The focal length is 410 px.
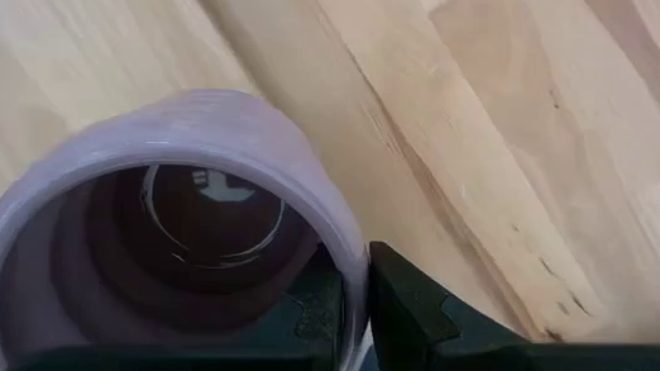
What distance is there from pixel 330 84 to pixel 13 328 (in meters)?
0.18

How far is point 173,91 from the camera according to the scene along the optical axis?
0.20 meters

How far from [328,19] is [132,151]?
0.18 m

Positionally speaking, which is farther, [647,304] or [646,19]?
[647,304]

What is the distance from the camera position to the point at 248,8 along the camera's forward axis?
0.766 ft

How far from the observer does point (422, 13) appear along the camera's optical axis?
228 millimetres

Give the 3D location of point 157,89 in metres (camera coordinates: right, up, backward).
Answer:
(-0.086, 0.048, -0.202)

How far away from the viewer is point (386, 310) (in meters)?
0.08

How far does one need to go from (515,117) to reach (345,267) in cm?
18.4

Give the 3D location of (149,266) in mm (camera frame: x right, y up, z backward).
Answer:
(-64, -29, -143)

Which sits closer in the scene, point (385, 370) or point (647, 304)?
point (385, 370)

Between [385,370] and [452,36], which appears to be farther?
[452,36]

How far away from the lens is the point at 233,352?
0.04 metres

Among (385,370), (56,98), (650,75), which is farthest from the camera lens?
(650,75)

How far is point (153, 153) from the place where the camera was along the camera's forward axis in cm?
8.2

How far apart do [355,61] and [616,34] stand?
0.459ft

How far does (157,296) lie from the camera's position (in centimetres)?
13.9

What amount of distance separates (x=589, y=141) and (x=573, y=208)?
0.04 m

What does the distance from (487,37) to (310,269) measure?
19.4 cm

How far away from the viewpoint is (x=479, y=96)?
233mm

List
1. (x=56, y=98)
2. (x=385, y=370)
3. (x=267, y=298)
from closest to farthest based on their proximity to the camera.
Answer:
1. (x=385, y=370)
2. (x=267, y=298)
3. (x=56, y=98)

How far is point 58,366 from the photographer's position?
3.4 cm

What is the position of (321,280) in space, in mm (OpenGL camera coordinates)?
(-2, -19, -81)
